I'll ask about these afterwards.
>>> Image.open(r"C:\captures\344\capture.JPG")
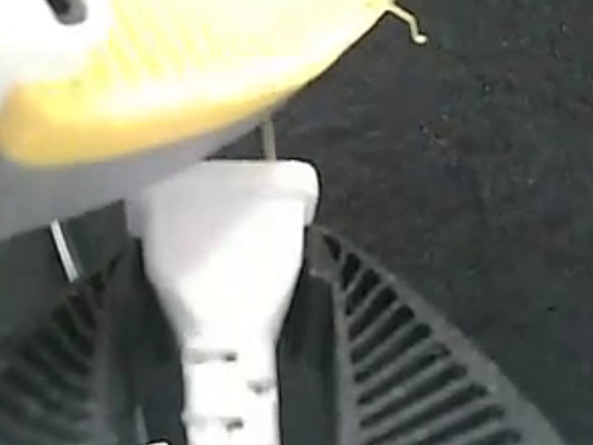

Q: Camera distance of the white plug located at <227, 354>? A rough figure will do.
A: Approx. 11 centimeters.
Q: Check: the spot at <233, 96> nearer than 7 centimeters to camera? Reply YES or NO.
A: NO.
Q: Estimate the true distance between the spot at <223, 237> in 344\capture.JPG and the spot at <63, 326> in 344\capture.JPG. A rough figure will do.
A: Approx. 2 centimeters.
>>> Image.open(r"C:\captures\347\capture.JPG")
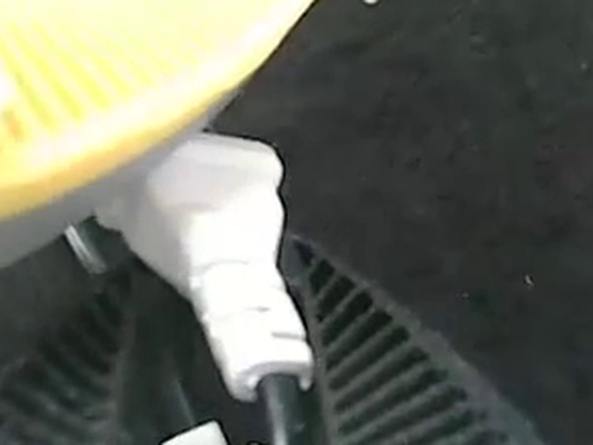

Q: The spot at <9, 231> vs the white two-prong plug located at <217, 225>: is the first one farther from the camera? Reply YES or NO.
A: NO.
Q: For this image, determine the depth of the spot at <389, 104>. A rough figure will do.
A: Approx. 20 centimeters.
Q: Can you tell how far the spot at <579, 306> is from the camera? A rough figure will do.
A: Approx. 18 centimeters.
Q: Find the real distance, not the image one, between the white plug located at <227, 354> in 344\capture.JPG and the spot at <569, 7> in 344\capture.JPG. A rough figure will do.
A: Approx. 17 centimeters.
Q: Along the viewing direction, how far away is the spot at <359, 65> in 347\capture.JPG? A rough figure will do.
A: Approx. 20 centimeters.
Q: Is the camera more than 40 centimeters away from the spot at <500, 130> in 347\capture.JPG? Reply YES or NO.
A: NO.
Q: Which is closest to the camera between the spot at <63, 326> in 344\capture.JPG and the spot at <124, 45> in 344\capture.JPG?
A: The spot at <124, 45> in 344\capture.JPG.
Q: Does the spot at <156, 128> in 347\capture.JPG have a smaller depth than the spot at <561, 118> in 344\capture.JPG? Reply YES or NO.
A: YES.
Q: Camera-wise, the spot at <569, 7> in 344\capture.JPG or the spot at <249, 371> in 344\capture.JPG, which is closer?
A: The spot at <249, 371> in 344\capture.JPG.
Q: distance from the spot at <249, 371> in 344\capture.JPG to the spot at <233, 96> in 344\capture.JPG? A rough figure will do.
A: Approx. 4 centimeters.
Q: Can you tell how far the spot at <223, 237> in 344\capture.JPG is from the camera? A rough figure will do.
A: Approx. 12 centimeters.
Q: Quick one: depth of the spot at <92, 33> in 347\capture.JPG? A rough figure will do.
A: Approx. 10 centimeters.
